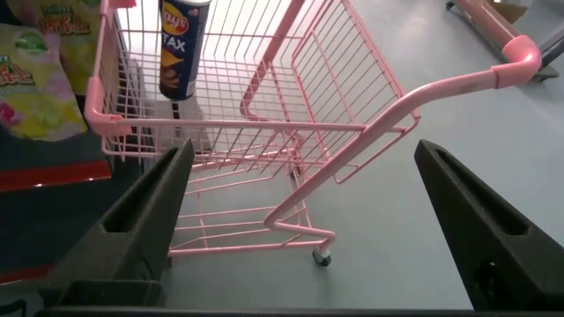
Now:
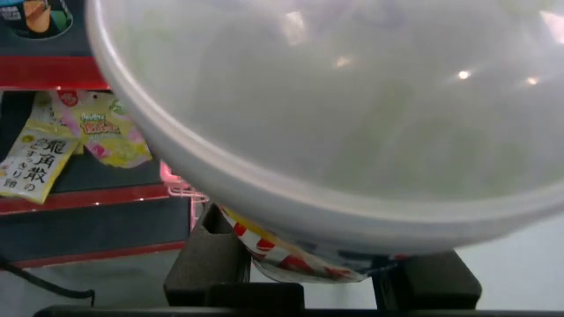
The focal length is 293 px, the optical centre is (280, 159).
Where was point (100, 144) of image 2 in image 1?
[7, 104]
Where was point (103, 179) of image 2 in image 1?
[16, 155]
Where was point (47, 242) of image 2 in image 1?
out of view
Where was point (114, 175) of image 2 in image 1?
[32, 150]
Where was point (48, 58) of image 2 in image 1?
out of view
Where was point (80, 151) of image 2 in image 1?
out of view
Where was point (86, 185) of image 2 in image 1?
out of view
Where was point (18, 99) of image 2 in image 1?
out of view
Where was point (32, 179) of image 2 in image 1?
out of view
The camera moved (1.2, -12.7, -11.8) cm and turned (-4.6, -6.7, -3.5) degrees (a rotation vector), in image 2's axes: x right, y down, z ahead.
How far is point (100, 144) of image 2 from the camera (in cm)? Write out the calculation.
In image 1: (7, 104)
Lens distortion: small
Corrected for the turn = (7, 104) rotated by (4.6, 6.7, 3.5) degrees = (65, 71)
Disparity in y = 71 - 144 = -73 px
Pixels from centre = 71 - 159 = -88 px
Depth = (focal length × move down - pixels from centre × move ahead) / disparity = (293 × (-12.7) - (-88) × (-11.8)) / (-73) = (-3721.1 - 1038.4) / (-73) = -4759.5 / (-73) = 65.2 cm
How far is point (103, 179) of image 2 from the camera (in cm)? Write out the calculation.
In image 1: (16, 155)
Lens distortion: small
Corrected for the turn = (16, 155) rotated by (4.6, 6.7, 3.5) degrees = (72, 119)
Disparity in y = 119 - 179 = -60 px
Pixels from centre = 119 - 159 = -40 px
Depth = (focal length × move down - pixels from centre × move ahead) / disparity = (293 × (-12.7) - (-40) × (-11.8)) / (-60) = (-3721.1 - 472) / (-60) = -4193.1 / (-60) = 69.9 cm
